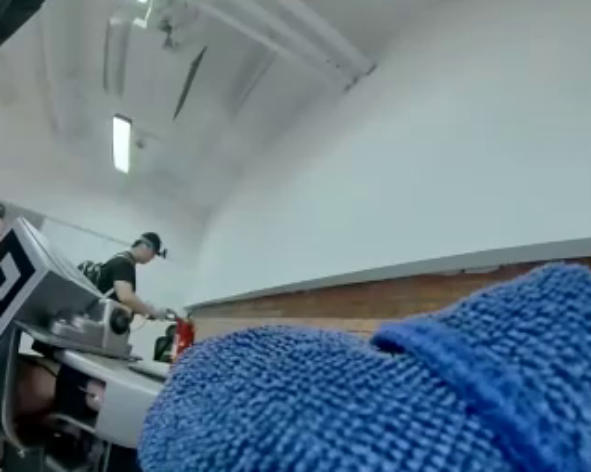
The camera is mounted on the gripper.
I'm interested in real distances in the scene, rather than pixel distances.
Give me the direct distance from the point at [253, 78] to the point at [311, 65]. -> 0.94 m.
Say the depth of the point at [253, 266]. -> 1.93 m.
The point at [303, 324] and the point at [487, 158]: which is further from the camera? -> The point at [303, 324].
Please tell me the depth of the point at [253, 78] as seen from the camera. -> 2.75 m.
